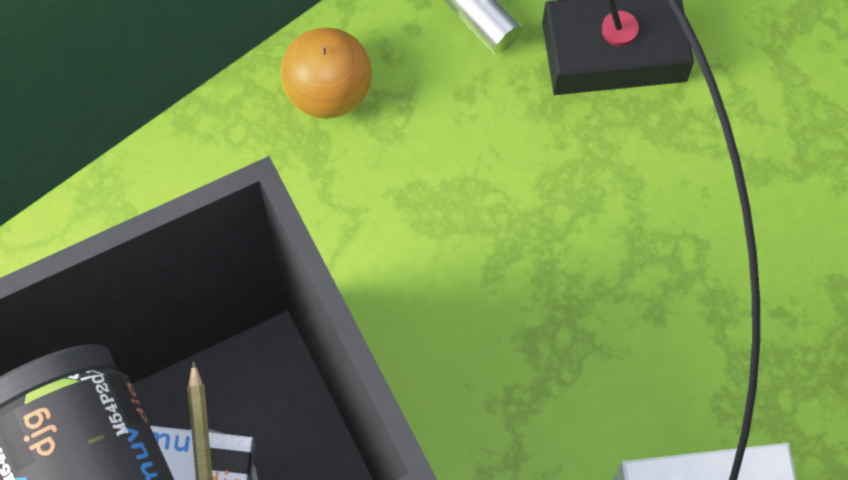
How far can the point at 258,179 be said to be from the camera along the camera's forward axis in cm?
87.4

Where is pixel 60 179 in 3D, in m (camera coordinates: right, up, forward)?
(-0.348, 0.058, 1.567)

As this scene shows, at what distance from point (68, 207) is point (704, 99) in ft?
1.453

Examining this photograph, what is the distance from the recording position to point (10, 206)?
1541 millimetres

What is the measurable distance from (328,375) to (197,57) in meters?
0.636

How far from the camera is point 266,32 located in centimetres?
162.1

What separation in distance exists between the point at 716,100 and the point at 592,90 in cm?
29.0

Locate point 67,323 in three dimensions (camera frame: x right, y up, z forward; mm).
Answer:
(-200, -47, 920)

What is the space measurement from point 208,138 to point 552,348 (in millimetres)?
277

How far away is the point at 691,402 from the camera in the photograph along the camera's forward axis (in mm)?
1059

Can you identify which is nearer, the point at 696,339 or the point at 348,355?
the point at 348,355

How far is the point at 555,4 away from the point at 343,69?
0.157 metres

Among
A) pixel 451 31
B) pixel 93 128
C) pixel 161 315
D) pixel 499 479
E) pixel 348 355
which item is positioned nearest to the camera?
pixel 348 355

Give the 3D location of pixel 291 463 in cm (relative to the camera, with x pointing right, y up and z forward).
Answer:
(-8.4, -14.2, 104.0)

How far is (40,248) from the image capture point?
1094mm

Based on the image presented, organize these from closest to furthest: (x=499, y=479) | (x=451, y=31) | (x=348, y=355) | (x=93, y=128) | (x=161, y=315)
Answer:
(x=348, y=355)
(x=161, y=315)
(x=499, y=479)
(x=451, y=31)
(x=93, y=128)

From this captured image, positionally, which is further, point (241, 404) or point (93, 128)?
point (93, 128)

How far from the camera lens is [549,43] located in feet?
3.705

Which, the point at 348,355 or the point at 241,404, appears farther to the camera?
the point at 241,404

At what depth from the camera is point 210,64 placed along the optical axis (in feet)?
5.226

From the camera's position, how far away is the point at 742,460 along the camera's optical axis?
97.6 centimetres

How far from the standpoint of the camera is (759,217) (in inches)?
43.56

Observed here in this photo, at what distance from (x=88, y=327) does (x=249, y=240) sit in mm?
105
